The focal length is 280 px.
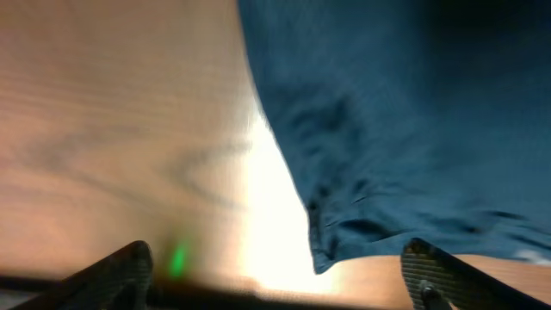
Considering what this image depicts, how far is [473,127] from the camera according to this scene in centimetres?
16.0

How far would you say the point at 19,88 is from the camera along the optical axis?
16.4 cm

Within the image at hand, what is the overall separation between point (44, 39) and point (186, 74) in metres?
0.075

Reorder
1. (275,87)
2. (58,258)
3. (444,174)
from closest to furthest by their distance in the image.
(275,87), (444,174), (58,258)

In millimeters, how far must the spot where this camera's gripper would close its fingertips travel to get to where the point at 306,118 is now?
91

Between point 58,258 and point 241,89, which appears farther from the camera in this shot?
point 58,258

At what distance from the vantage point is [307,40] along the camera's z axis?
0.140 m

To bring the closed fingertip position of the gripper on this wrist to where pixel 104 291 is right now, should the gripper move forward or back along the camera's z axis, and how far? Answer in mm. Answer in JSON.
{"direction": "back", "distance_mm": 25}

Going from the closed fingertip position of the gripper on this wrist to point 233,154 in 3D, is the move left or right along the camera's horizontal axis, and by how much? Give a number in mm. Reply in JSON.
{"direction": "left", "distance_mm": 28}

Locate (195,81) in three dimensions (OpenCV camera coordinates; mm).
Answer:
(-46, -41, 156)

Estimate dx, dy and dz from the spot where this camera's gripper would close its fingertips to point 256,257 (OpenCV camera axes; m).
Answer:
(-0.019, 0.058, 0.155)

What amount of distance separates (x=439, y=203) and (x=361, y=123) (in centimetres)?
8.9

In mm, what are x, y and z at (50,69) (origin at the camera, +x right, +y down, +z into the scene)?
(-128, -48, 155)

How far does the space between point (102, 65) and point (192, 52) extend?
5.3cm

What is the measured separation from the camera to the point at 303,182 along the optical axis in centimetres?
19.5

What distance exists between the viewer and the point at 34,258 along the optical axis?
27.0 centimetres

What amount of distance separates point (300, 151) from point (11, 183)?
220 mm

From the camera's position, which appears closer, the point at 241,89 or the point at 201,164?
the point at 241,89

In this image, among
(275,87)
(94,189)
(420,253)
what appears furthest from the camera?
(94,189)

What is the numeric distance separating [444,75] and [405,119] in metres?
0.030

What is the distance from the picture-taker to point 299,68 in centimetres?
14.8

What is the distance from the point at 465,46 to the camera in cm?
13.5

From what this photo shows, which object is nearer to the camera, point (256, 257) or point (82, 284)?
point (82, 284)

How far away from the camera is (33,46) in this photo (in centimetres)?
14.8

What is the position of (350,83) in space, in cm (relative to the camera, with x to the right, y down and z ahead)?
(3.9, -3.9, 15.1)

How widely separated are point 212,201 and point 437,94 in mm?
163

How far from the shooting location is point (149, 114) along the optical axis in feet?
0.555
